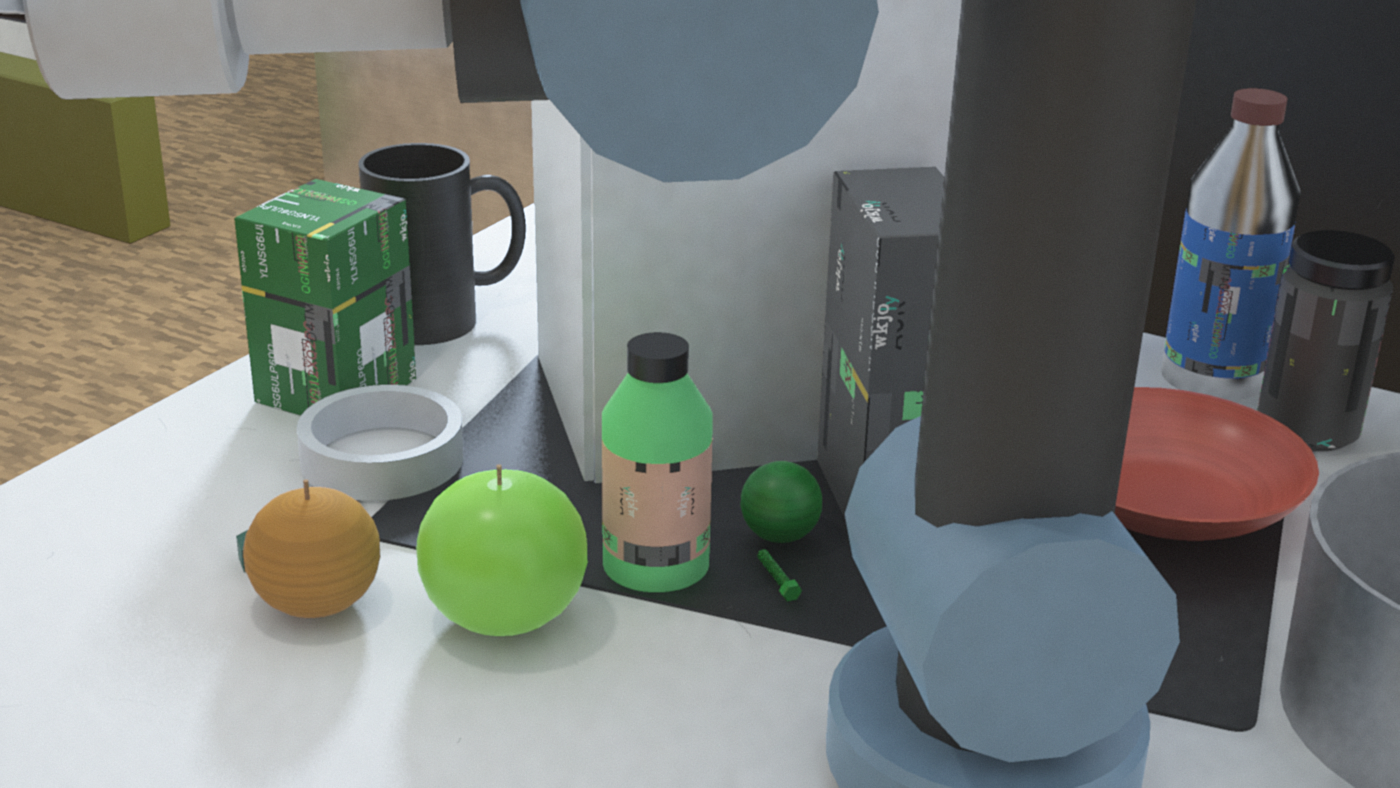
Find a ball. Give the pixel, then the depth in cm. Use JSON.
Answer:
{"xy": [781, 502], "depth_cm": 90.7}

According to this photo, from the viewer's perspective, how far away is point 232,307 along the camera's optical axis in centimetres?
303.9

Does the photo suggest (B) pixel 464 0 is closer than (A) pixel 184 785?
Yes

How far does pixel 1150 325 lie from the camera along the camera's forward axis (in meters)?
1.394

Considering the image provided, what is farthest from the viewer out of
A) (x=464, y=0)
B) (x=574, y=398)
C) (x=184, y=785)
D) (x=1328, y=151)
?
(x=1328, y=151)

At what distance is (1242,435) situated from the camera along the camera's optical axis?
3.294 feet

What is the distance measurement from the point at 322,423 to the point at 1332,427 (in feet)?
1.905

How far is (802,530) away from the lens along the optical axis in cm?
91.6

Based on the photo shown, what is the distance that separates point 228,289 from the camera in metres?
3.105

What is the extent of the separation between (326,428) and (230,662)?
0.209 m

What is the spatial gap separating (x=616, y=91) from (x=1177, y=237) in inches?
36.14

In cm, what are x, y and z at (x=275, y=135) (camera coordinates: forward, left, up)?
(382.4, 91.7, 55.8)

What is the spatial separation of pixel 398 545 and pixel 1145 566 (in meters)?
0.415

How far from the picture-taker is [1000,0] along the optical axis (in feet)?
1.959

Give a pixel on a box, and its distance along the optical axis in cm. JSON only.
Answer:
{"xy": [325, 294], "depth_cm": 100.1}

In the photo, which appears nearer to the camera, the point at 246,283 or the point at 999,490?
the point at 999,490

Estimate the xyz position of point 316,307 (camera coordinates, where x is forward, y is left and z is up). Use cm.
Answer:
(100.9, 21.8, 4.9)

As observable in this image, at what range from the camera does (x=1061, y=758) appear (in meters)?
0.725

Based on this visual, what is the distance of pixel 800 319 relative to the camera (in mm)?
968
